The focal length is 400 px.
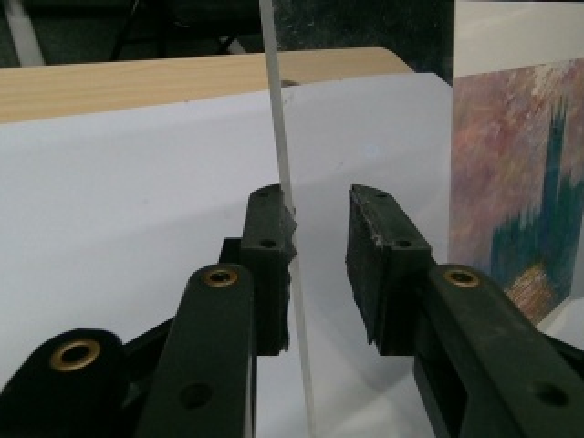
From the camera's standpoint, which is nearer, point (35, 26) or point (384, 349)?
point (384, 349)

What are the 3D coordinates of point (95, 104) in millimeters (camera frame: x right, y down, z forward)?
(-189, -110, 379)

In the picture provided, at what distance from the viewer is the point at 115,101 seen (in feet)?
1.28

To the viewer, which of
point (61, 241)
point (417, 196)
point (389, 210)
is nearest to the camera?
point (389, 210)

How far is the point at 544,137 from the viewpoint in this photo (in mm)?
187

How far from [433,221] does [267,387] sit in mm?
158

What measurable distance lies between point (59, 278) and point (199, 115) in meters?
0.20

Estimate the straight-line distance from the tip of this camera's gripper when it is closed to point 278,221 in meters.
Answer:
0.02

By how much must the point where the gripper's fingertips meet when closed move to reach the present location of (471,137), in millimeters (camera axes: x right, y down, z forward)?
(68, -28, 52)

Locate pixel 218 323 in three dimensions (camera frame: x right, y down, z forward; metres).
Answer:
(-0.012, 0.017, 0.063)

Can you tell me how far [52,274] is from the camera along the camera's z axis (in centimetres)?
25.3

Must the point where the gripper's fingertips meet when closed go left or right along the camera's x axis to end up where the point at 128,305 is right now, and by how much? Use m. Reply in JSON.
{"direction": "left", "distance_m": 0.110}

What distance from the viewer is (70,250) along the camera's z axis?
0.27 m

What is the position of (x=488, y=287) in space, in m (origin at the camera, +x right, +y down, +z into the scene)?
(0.036, 0.012, 0.072)

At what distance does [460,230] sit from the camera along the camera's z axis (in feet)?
0.55

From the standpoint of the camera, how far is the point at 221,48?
138.7 cm

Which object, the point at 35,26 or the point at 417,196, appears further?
the point at 35,26

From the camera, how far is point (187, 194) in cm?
32.5

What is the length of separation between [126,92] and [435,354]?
0.41 meters

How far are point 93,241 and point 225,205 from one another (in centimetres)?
10.3

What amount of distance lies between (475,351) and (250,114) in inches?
15.04

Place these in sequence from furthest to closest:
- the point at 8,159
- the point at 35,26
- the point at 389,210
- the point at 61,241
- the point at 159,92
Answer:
the point at 35,26, the point at 159,92, the point at 8,159, the point at 61,241, the point at 389,210

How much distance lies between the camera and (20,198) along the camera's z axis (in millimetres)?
279

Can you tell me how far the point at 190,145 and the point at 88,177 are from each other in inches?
3.61

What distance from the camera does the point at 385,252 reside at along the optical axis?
0.08m

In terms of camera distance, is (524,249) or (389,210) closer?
(389,210)

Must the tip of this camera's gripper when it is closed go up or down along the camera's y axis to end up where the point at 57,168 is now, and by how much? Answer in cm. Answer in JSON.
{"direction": "up", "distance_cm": 3.4}
